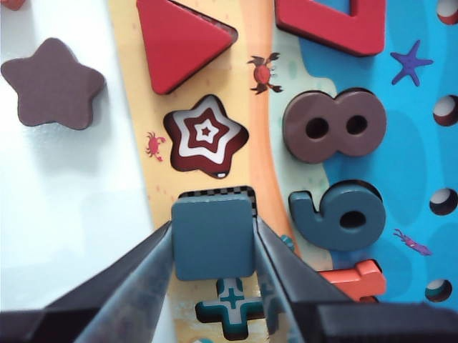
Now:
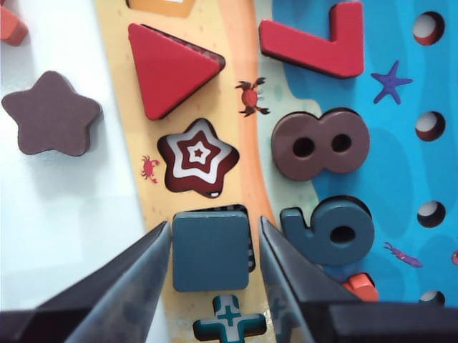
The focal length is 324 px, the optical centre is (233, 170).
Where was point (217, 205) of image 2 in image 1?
[223, 186]
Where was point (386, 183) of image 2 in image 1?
[399, 168]
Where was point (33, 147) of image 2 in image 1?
[34, 119]
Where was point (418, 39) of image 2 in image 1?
[442, 18]
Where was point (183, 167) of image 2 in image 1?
[190, 146]
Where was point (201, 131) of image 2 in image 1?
[209, 109]
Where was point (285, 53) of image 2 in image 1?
[302, 26]
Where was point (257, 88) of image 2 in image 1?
[270, 64]
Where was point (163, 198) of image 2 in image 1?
[168, 177]
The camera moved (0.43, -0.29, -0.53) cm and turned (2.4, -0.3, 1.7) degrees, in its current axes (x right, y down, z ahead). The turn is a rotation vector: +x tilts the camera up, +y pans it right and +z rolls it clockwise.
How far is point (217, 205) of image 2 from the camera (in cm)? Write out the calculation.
Same point in image 1: (223, 186)
Lens distortion: small
With the camera's turn undone = (223, 186) rotated by (-2.4, 0.3, -1.7) degrees = (225, 200)
Parallax in x = 225 − 217 = 8 px, too small to triangulate
Depth ≈ 15.1 cm
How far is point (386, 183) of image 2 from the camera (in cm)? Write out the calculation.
Same point in image 1: (399, 168)
Lens distortion: small
With the camera's turn undone = (399, 168) rotated by (-2.4, 0.3, -1.7) degrees = (401, 177)
Parallax in x = 401 − 386 = 15 px
Pixels from centre = 401 − 233 = 168 px
Depth = (focal length × move right − pixels from centre × move ahead) / parallax = (324 × 0.43 − 168 × (-0.53)) / 15 = (139.32 − (-89.04)) / 15 = 228.36 / 15 = 15.2 cm
